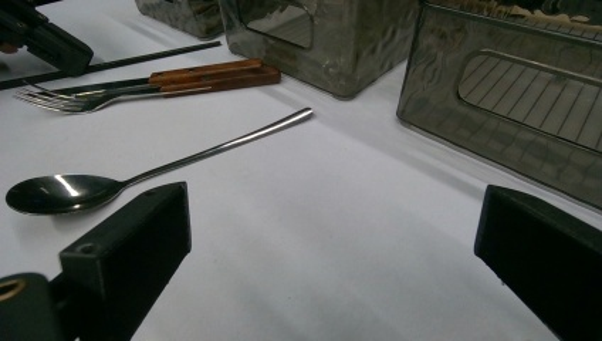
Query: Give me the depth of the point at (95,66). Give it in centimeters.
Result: Approximately 30.2 cm.
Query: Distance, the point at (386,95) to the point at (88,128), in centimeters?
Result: That's roughly 22.9 cm.
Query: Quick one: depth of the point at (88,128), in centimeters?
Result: 23.2 cm, roughly.
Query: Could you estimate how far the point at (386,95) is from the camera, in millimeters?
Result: Estimated at 239 mm.
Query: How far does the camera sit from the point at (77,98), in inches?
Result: Estimated at 9.9 in.
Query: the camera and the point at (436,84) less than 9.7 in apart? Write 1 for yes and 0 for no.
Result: 1
